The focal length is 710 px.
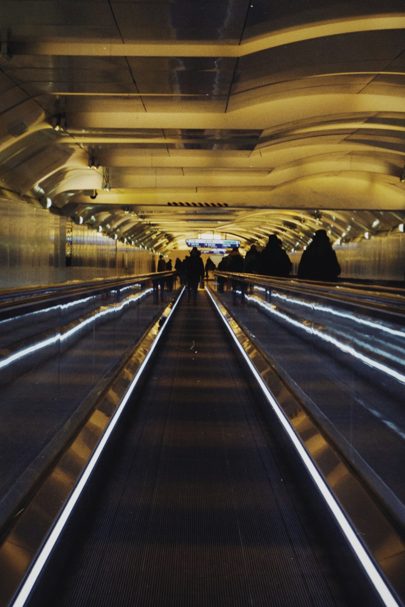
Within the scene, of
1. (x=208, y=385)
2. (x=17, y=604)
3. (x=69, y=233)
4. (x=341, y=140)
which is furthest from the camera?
(x=69, y=233)

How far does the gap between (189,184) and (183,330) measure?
1180cm

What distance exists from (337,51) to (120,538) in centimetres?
1050

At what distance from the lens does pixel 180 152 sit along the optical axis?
22.4m

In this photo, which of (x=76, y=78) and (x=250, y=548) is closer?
(x=250, y=548)

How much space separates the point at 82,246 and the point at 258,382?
2691 centimetres

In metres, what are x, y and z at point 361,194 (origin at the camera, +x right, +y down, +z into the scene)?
(6.28, -4.29, 28.18)

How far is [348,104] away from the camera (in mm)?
16161

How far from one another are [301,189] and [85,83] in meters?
15.0

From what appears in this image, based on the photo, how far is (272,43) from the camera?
37.1 feet

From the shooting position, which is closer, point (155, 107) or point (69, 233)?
point (155, 107)

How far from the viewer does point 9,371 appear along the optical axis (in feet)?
12.6

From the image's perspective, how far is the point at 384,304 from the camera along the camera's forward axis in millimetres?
5058

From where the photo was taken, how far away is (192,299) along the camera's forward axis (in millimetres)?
29102

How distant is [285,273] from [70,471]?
15294 millimetres

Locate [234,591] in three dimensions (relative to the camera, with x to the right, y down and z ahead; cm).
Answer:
(15, 140, 341)

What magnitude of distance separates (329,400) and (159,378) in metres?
3.90

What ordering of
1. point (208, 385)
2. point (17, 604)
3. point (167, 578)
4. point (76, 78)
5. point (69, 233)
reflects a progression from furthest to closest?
point (69, 233) → point (76, 78) → point (208, 385) → point (167, 578) → point (17, 604)

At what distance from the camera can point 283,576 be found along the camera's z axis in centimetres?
359

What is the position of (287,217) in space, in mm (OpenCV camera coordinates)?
(5347, -5419, 44799)

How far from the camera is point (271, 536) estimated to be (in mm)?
4091

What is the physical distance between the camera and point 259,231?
211 feet
